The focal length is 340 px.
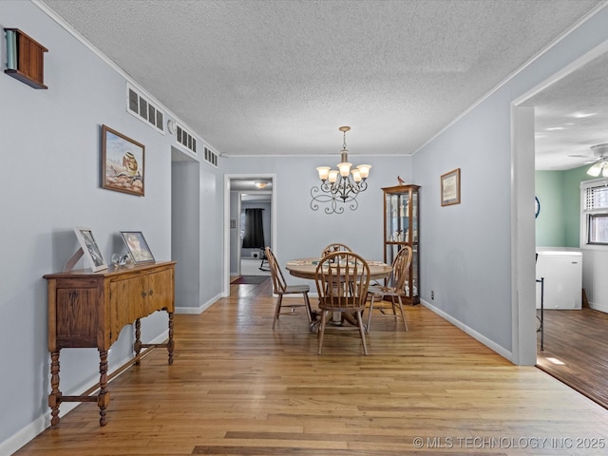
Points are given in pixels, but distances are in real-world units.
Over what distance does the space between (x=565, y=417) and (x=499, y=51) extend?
95.9 inches

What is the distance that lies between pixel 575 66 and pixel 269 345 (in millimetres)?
3206

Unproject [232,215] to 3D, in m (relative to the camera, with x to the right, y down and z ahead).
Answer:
(-1.85, -0.33, 8.82)

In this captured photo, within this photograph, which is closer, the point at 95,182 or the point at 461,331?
the point at 95,182

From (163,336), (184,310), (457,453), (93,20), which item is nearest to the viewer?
(457,453)

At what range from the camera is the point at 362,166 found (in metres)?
3.92

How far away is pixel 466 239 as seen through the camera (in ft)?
12.2

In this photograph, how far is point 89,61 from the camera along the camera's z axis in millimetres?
2381

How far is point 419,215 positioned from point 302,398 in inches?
148

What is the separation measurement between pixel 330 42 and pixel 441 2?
72 cm

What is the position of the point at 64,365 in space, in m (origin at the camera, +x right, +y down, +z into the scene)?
(-1.48, 0.85, 2.11)

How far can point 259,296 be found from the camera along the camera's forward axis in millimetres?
5863

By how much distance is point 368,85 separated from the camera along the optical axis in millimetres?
2992

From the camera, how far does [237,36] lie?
7.43 feet

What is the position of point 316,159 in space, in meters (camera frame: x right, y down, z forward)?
(0.22, -1.17, 5.79)

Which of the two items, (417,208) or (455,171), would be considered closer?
(455,171)

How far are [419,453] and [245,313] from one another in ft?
10.7

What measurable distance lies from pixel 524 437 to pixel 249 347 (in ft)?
7.36

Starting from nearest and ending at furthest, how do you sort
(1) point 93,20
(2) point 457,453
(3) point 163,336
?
(2) point 457,453 < (1) point 93,20 < (3) point 163,336

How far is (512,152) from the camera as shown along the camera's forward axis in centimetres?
283

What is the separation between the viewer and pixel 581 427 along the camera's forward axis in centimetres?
193

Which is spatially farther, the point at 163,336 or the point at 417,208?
the point at 417,208

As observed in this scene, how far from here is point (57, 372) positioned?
1938mm
